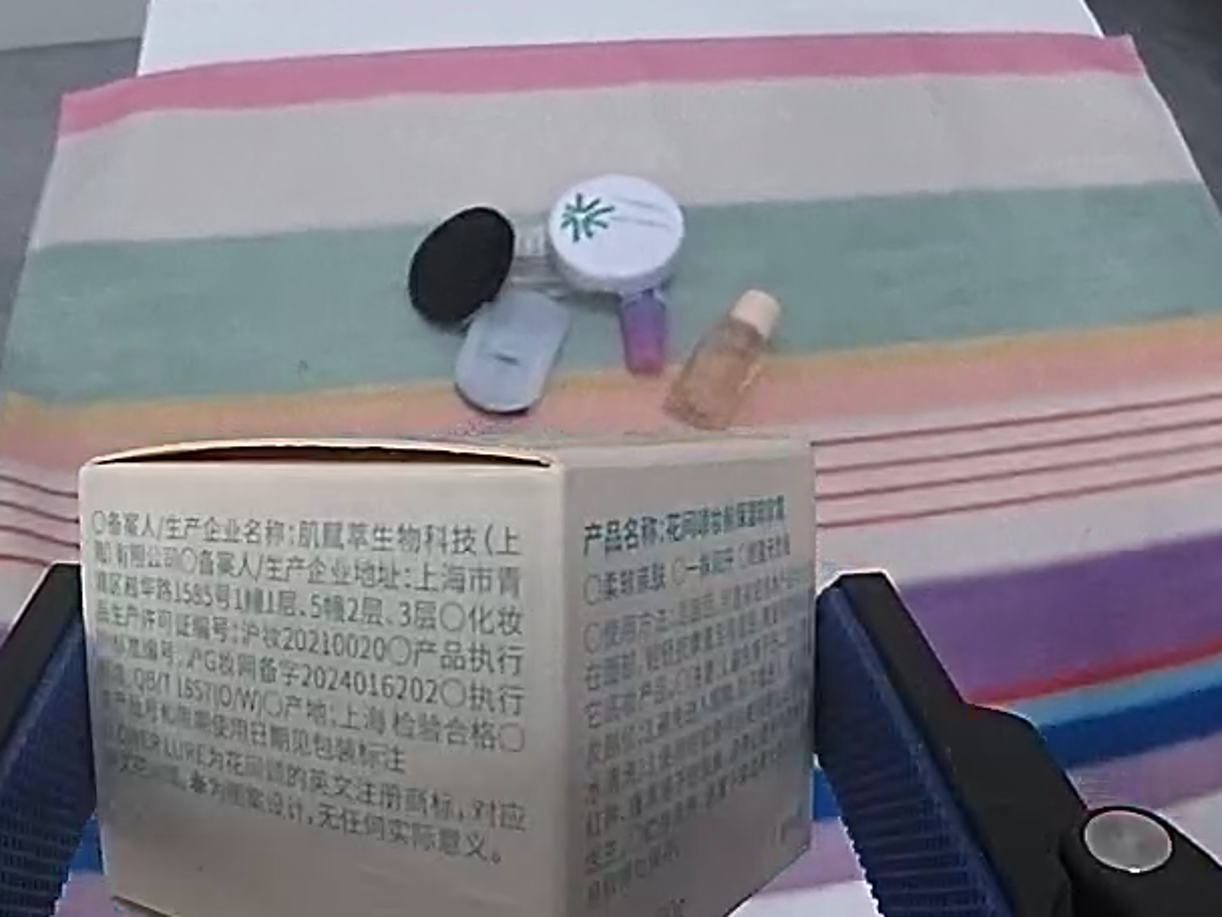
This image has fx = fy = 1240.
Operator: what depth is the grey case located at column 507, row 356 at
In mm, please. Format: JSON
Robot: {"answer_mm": 511}
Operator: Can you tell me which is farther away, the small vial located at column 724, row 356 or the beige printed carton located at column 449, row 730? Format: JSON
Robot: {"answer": "small vial"}
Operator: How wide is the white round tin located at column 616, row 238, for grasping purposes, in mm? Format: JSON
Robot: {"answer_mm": 57}
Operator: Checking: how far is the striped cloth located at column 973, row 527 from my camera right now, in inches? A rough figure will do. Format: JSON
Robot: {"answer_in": 18}
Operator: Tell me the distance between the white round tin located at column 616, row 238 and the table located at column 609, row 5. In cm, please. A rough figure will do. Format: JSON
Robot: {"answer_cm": 19}
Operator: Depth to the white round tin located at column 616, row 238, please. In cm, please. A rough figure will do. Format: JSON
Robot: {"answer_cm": 51}
